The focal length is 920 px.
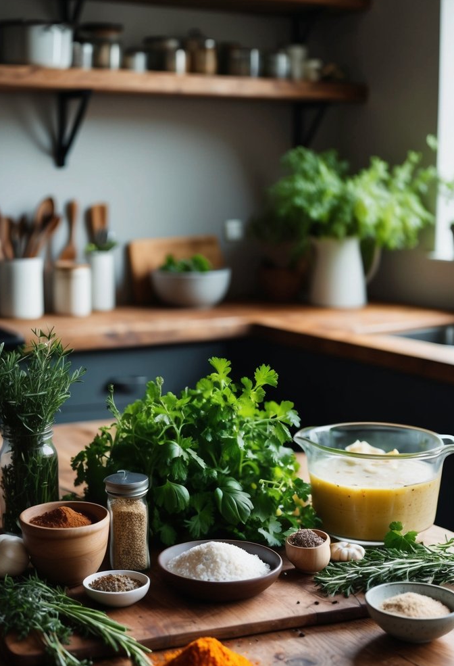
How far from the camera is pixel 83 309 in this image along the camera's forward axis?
3.31 meters

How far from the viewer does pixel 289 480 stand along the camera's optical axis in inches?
52.1

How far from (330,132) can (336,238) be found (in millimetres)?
775

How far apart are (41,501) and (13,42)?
2.15 meters

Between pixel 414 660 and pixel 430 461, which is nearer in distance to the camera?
pixel 414 660

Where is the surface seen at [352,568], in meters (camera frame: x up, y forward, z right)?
(-0.31, 1.20, 0.16)

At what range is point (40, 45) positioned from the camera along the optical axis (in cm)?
303

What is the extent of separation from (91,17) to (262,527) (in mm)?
2658

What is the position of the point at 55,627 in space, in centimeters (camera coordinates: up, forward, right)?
(-33, 103, -19)

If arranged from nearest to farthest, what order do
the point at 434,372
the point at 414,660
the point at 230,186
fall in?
the point at 414,660, the point at 434,372, the point at 230,186

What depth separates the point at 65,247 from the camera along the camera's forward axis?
11.5 ft

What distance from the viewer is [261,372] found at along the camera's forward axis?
4.22 feet

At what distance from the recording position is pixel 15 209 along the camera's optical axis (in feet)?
11.2

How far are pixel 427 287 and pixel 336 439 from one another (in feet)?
7.06

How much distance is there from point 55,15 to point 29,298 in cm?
105

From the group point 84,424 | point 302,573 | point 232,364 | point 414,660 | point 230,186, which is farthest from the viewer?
point 230,186

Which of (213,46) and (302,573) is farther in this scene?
(213,46)

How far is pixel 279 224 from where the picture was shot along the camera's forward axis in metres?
3.57

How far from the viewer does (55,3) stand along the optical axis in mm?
3366

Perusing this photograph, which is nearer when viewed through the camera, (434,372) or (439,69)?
(434,372)

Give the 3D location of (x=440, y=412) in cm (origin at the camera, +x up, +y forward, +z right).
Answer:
(-21, 250, 58)

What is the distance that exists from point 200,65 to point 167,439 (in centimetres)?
245

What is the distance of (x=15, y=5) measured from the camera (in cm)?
331
